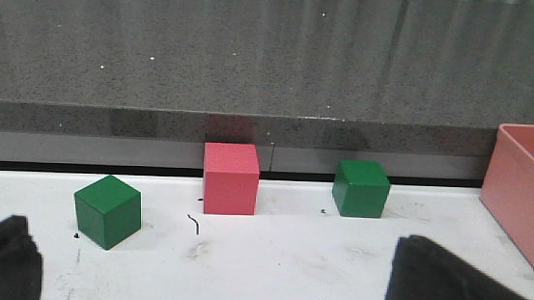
Would a ruler show the green cube at pixel (107, 205) as wider than 40 mm?
Answer: yes
Estimate the distance that separates the pink bin at pixel (507, 194) and the green cube at pixel (107, 205).
Answer: 443 mm
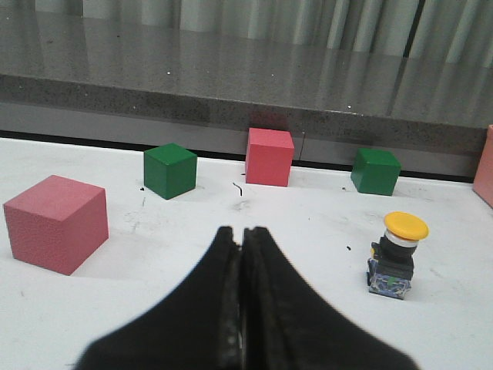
Estimate the distance that separates the pink cube at pixel (57, 220) and the green cube at pixel (170, 166).
Answer: 156 mm
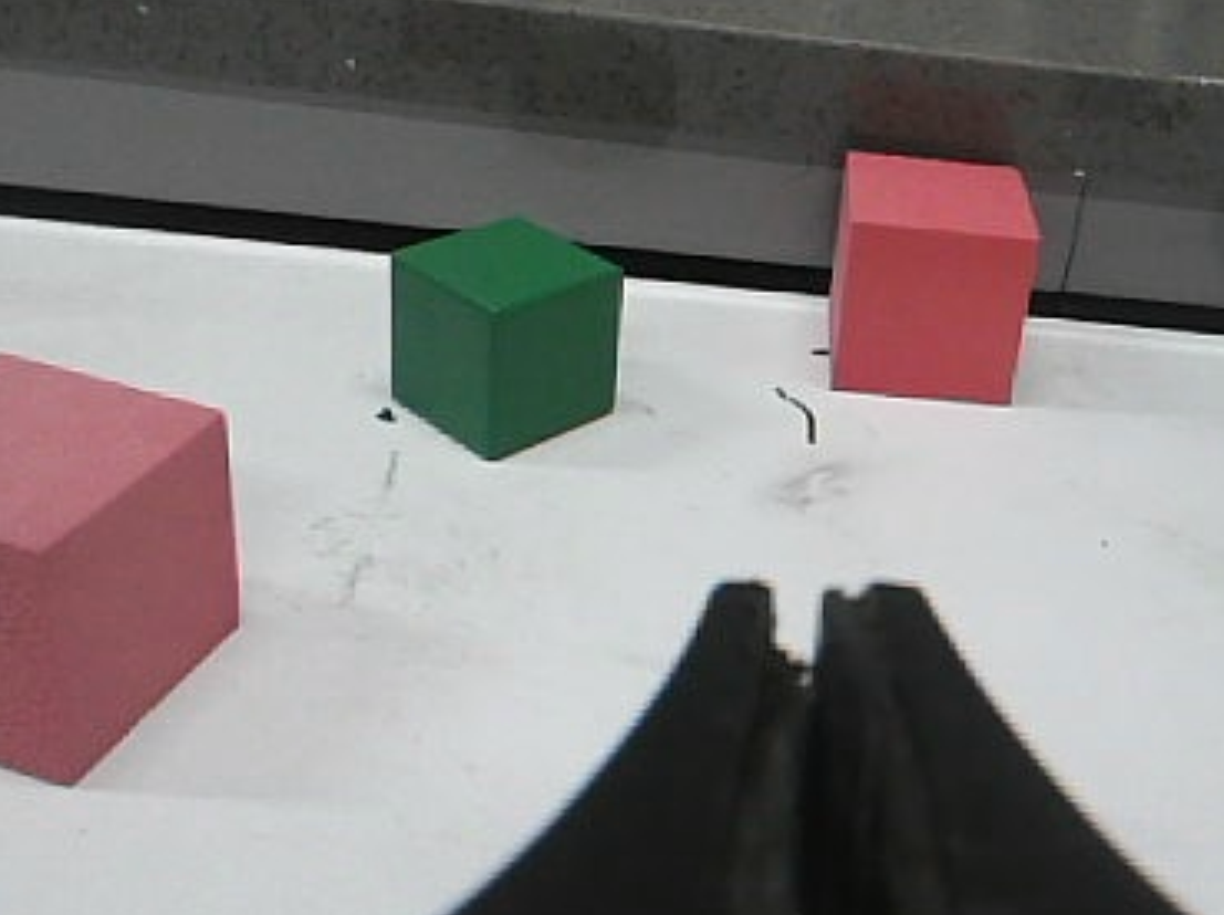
Estimate the distance that separates the green cube at pixel (505, 313) and the pink cube at pixel (18, 545).
Answer: 156 mm
